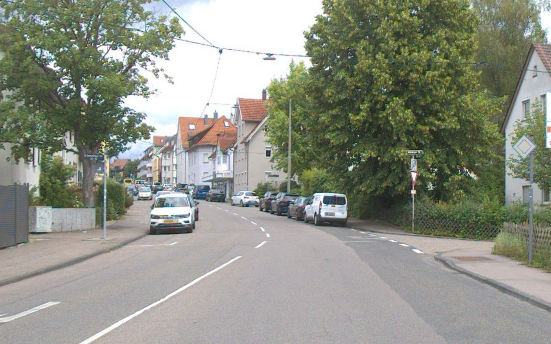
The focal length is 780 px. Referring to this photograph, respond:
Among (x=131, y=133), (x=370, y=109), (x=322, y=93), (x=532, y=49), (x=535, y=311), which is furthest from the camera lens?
(x=532, y=49)

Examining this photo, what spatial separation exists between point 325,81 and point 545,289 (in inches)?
1289

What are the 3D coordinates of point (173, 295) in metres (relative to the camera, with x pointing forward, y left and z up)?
(13.01, 1.68, -1.95)

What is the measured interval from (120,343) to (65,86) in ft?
91.9

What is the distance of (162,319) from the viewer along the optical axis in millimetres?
10347

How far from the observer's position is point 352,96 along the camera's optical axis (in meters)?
43.3

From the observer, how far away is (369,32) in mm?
44120

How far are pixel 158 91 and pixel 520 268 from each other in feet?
83.3

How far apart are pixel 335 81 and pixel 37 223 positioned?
1844 cm

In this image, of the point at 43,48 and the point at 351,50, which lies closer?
the point at 43,48

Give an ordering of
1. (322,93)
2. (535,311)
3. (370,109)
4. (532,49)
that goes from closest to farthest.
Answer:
(535,311) → (370,109) → (322,93) → (532,49)

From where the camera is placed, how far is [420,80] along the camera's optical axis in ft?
140

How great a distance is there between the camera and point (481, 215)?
128 feet

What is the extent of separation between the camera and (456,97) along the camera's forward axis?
47185 millimetres

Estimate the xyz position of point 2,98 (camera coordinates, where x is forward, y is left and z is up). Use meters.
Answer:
(33.94, 11.42, 2.95)

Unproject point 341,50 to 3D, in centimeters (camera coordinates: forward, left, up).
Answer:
(4365, -372, 649)

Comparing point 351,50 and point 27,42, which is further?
point 351,50

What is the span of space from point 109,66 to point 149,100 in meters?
3.07

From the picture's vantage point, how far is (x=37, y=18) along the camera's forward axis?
1306 inches

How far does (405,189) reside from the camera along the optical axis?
138 ft

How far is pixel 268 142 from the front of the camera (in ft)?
260

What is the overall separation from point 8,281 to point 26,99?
67.1ft

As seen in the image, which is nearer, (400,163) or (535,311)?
(535,311)
